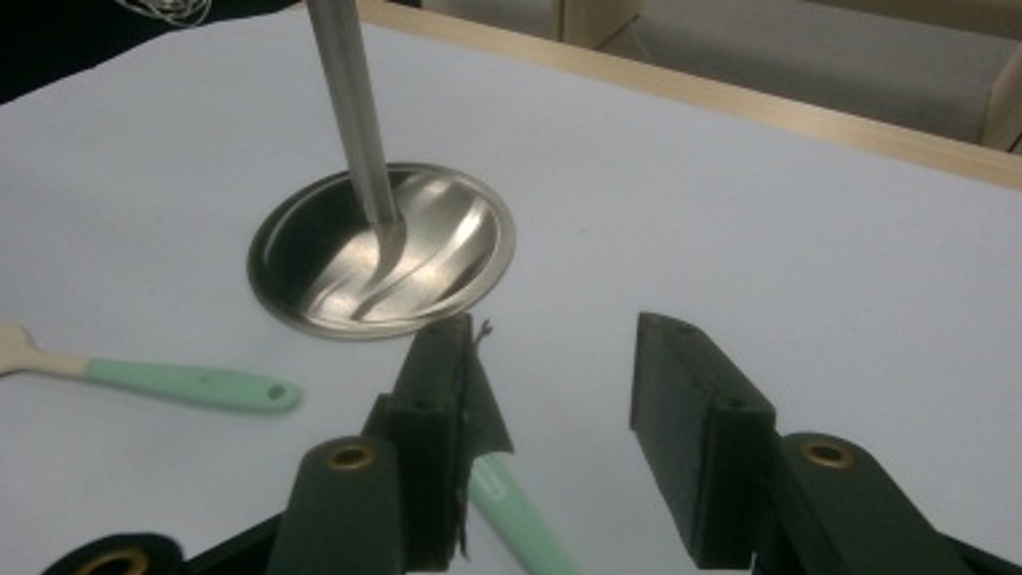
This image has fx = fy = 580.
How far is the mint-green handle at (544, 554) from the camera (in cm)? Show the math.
True size ≈ 1.5 cm
Edge pixels: (524, 569), (559, 544)
Apparent size = √((559 − 524)² + (569 − 544)²) = 43 px
Distance = focal length × true size / apparent size = 580 × 1.5 / 43 = 20.2 cm
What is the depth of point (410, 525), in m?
0.076
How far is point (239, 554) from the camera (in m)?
0.063
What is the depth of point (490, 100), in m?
0.433
